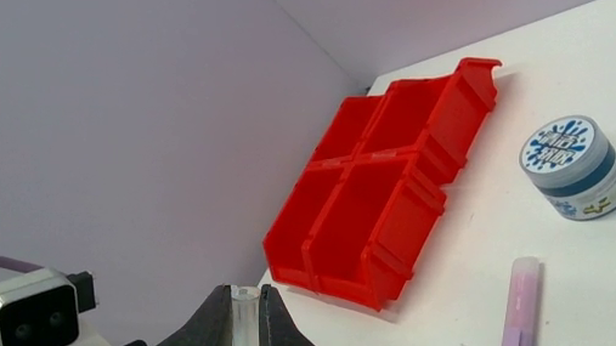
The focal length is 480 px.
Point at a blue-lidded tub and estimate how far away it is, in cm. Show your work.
Pixel: (571, 162)
Opposite edges: (544, 125), (607, 212)
Apparent size = sqrt((607 - 544)**2 + (212 - 125)**2) = 107 px
Physical size ~ 9.2 cm
Distance from the camera = focal length * physical size / apparent size = 480 * 9.2 / 107 = 41.3 cm
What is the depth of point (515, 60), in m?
0.618
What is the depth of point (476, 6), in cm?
66.1
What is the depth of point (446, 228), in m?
0.549
